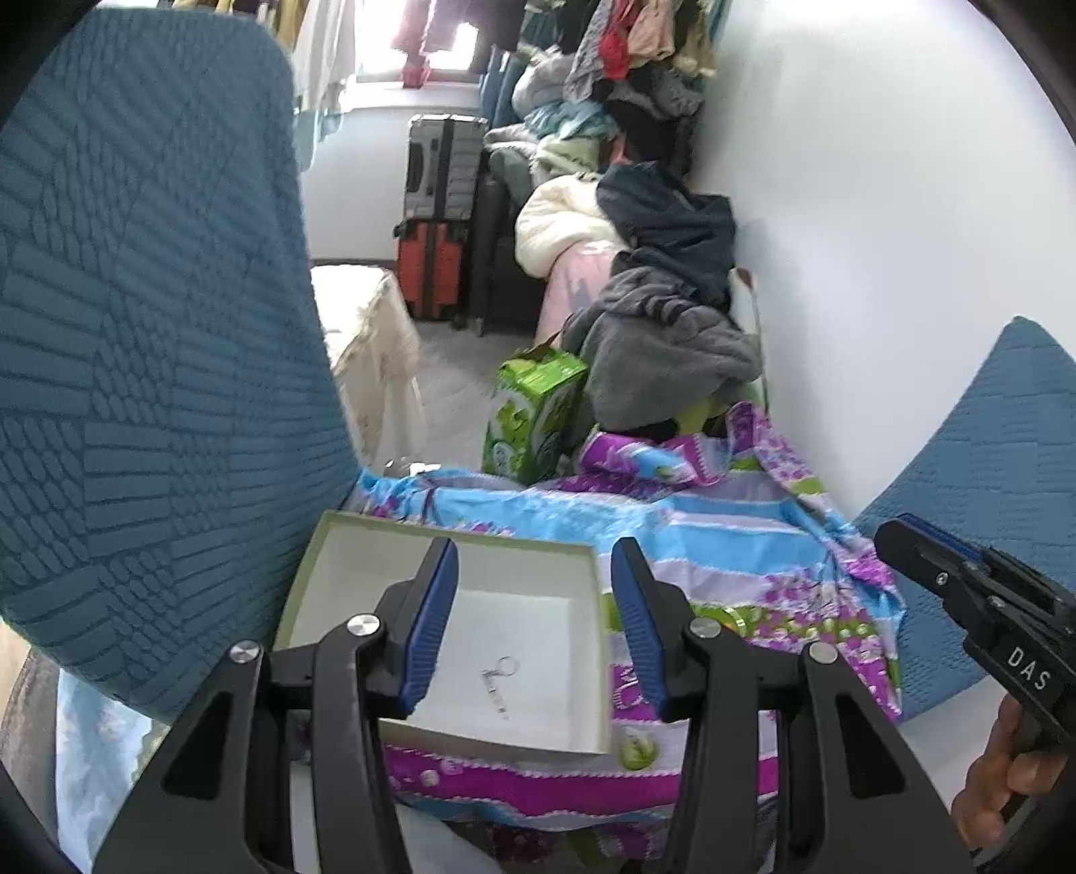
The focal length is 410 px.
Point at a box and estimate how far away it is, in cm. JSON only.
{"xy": [528, 599], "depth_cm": 40.7}
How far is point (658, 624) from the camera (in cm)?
7.9
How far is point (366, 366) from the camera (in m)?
0.567
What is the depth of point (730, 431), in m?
0.696
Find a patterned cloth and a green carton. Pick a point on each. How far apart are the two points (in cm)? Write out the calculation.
Patterned cloth: pixel (756, 544), depth: about 50.5 cm
Green carton: pixel (539, 384), depth: about 80.8 cm
Difference across the image: about 39.5 cm
Depth difference = 80.8 - 50.5 = 30.3 cm
Total distance = sqrt(difference across the image^2 + depth difference^2) = sqrt(39.5^2 + 30.3^2) = 49.8 cm
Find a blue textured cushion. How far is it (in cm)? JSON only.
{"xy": [192, 335], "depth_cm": 16.8}
